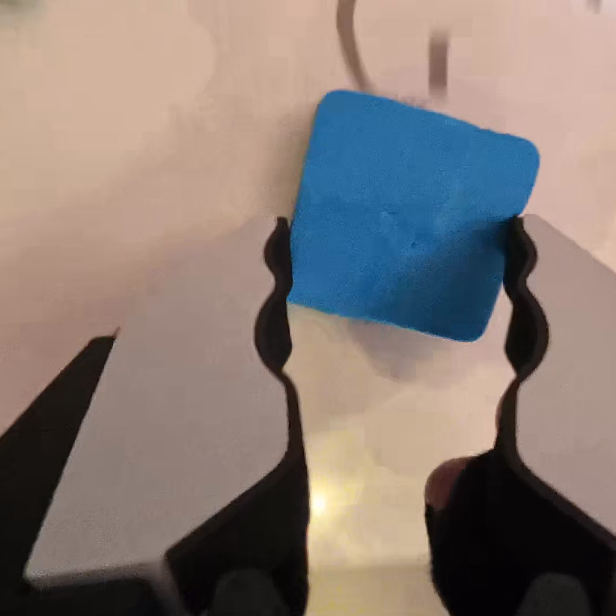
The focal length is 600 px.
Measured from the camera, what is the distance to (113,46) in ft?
0.483

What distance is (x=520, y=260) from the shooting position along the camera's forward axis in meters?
0.111

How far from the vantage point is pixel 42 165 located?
0.520 ft

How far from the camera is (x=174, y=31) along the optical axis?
14.5 cm

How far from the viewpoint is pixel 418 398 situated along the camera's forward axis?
0.561ft

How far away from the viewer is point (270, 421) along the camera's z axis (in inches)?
3.20

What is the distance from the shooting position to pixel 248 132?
0.151 meters

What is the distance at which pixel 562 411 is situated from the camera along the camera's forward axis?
0.077 metres

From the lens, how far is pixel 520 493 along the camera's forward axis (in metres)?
0.070
